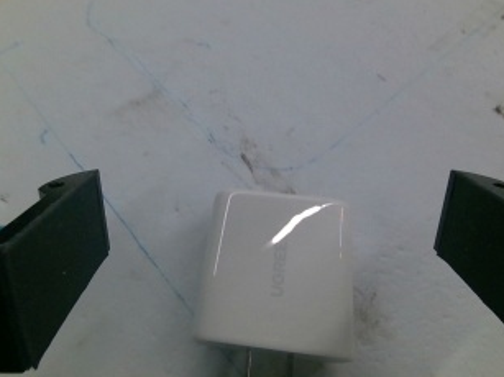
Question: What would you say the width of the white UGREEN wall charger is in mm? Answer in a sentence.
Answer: The white UGREEN wall charger measures 45 mm across.

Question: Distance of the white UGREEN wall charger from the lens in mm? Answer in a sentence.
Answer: The depth at the white UGREEN wall charger is 106 mm.

